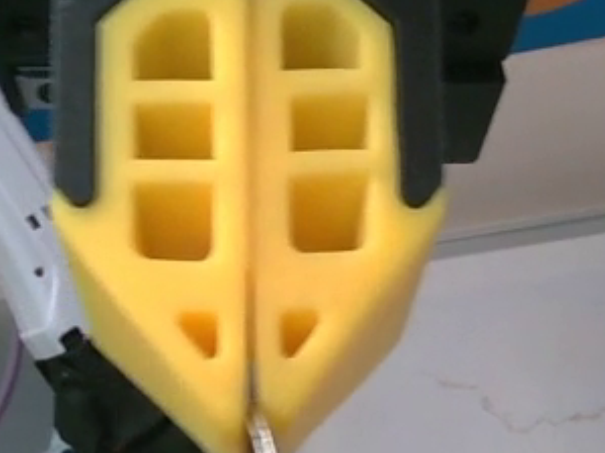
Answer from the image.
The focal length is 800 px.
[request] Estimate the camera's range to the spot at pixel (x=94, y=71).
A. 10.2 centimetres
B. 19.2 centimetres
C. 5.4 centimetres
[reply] A
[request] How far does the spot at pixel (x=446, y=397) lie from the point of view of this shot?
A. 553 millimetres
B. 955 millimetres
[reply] A
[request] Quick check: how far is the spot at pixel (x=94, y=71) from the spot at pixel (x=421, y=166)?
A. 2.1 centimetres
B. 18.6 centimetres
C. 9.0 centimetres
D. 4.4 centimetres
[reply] D
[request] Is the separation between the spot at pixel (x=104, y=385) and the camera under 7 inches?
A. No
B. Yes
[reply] A
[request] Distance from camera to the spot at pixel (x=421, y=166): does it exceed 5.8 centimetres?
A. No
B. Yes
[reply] B
